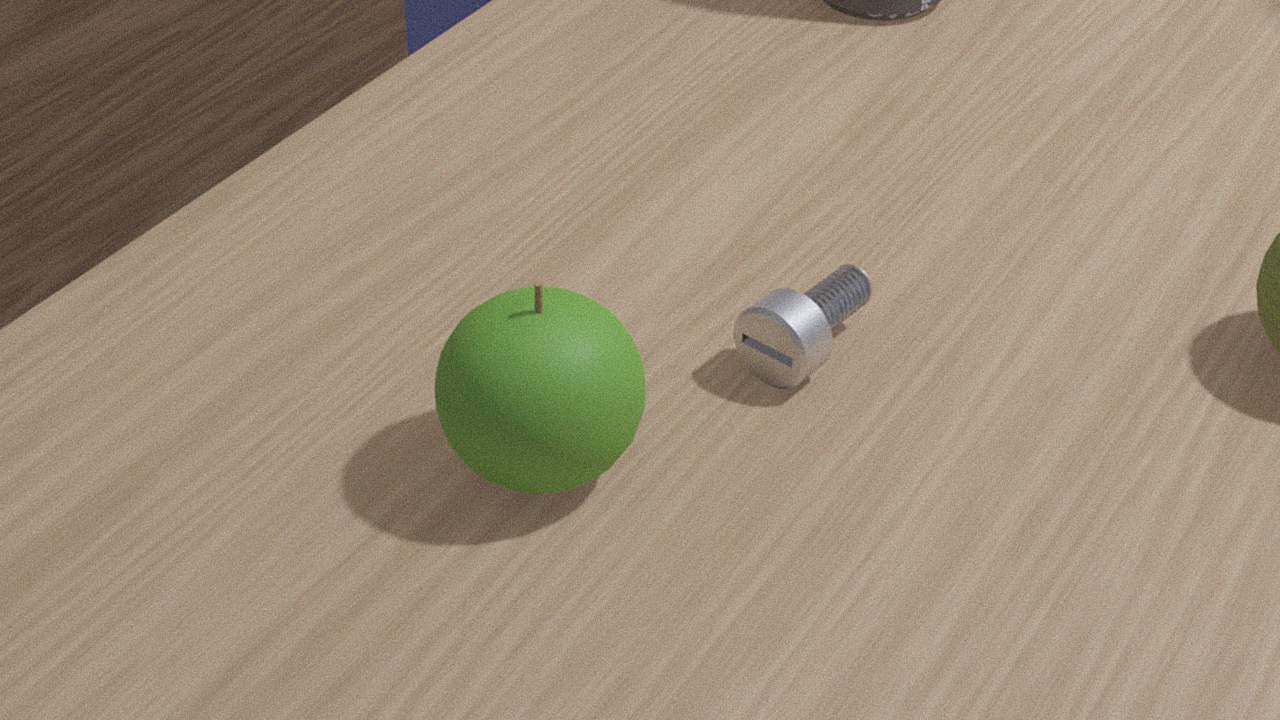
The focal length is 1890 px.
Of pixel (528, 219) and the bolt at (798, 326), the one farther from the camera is pixel (528, 219).
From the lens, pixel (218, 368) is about 25.0 in away.
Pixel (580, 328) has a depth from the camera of 22.0 in.
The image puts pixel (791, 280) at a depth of 26.8 in.
